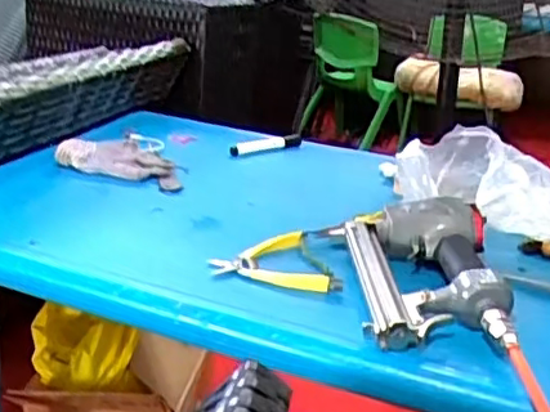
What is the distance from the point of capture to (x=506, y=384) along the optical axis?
24.33 inches

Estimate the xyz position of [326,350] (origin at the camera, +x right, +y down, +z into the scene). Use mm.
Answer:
(48, 134, 668)

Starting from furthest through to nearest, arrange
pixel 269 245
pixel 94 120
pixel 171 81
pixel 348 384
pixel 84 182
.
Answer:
1. pixel 171 81
2. pixel 94 120
3. pixel 84 182
4. pixel 269 245
5. pixel 348 384

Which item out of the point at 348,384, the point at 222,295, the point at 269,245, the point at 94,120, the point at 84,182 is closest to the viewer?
the point at 348,384

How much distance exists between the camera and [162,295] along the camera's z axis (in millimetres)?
726

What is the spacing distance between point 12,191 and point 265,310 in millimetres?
425

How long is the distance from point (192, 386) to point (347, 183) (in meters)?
0.465

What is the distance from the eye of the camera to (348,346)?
666 millimetres

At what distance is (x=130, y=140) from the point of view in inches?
46.04

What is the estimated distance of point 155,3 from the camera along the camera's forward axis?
150.7 centimetres

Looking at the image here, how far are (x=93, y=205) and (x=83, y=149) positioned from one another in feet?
0.564

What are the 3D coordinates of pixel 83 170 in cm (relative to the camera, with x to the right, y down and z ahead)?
(-28.0, -5.2, 104.3)

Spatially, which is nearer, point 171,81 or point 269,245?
point 269,245

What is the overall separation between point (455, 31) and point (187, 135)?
0.598 m

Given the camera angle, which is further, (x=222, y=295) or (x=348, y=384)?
(x=222, y=295)

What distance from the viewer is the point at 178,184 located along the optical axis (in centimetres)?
103.0

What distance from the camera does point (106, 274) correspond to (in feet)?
2.475

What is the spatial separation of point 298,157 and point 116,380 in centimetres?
45.2

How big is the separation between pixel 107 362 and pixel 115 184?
299mm

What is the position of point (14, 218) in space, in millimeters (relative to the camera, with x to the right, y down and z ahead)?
(-311, 15, 855)

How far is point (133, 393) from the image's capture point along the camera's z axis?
1085 mm

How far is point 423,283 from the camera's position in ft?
2.663

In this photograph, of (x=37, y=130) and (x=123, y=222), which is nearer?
(x=123, y=222)
